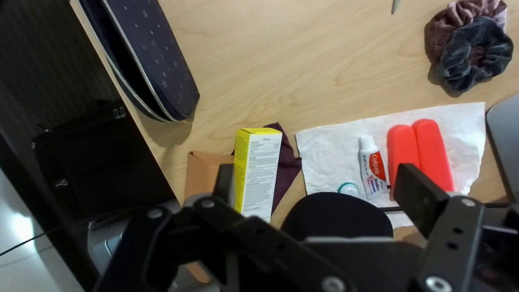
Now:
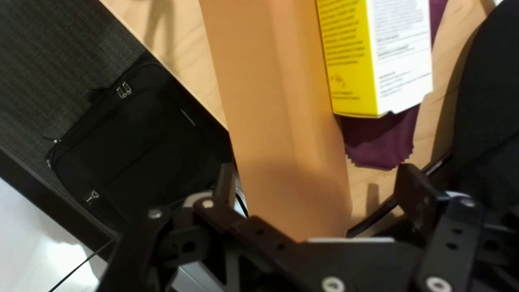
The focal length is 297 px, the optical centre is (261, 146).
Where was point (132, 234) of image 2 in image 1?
on the gripper
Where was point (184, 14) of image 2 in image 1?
[180, 158]
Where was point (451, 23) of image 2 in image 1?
[291, 196]
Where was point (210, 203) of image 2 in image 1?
on the gripper
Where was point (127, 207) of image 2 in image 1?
[88, 200]
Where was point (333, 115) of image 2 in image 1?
hidden
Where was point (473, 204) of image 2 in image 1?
on the gripper
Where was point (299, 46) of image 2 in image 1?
hidden
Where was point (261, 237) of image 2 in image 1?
on the gripper
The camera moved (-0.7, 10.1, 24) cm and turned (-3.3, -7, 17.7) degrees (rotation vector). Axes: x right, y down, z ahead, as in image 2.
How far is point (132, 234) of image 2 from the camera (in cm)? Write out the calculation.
In image 1: it moves with the camera, so can't triangulate
Depth ≈ 9.6 cm
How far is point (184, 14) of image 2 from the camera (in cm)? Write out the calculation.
In image 1: (180, 158)
Lens distortion: small
Corrected for the turn = (180, 158) rotated by (3.3, 7, -17.7) degrees = (222, 159)
Parallax in y = 159 − 14 = 145 px
Pixels from centre = 159 − 146 = 13 px
Depth = (focal length × move down − pixels from centre × move ahead) / parallax = (297 × 10.1 − 13 × 24) / 145 = (2999.7 − 312) / 145 = 2687.7 / 145 = 18.5 cm
